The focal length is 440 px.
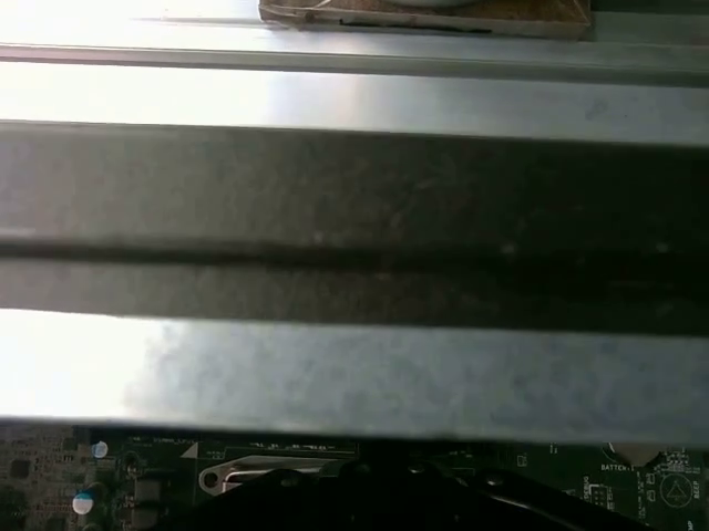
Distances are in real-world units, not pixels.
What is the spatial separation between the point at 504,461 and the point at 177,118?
0.211m

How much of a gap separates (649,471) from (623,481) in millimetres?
11

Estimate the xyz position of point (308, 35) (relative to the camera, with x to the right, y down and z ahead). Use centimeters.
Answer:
(-2.2, -11.7, 21.8)

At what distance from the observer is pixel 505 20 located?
210 mm

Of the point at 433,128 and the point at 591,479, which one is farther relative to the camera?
the point at 433,128

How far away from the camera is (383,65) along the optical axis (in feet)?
0.716

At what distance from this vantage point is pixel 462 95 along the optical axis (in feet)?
0.706

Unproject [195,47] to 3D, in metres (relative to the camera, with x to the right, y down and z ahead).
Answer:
(-0.078, -0.111, 0.217)

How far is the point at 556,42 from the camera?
21.8 centimetres

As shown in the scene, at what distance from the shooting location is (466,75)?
0.721 ft

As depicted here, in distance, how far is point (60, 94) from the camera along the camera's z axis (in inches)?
8.40

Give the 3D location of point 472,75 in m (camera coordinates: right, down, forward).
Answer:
(0.060, -0.098, 0.219)

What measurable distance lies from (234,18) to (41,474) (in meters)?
0.221

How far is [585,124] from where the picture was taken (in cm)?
21.3

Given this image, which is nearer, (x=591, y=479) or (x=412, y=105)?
(x=591, y=479)

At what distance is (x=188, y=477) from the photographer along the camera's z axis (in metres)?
0.168

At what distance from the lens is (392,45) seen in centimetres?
21.7

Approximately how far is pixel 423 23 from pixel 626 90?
106mm

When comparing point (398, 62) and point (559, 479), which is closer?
point (559, 479)

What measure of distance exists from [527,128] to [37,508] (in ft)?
0.870

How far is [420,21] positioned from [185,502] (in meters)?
0.238
